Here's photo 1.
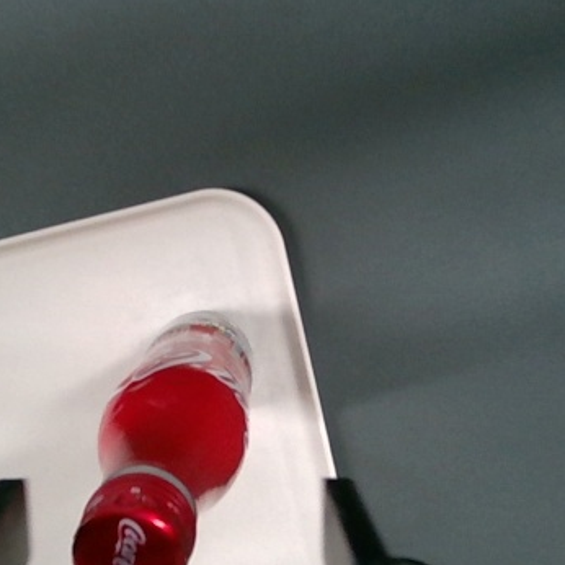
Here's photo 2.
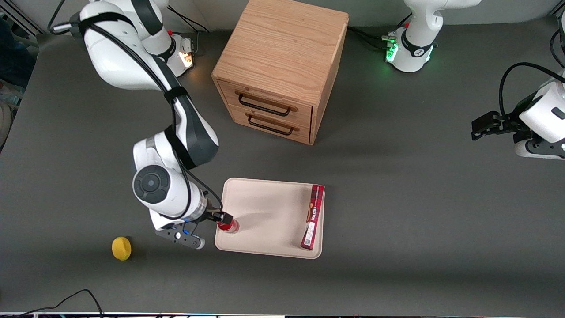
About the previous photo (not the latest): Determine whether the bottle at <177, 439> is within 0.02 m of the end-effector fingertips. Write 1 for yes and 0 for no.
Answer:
0
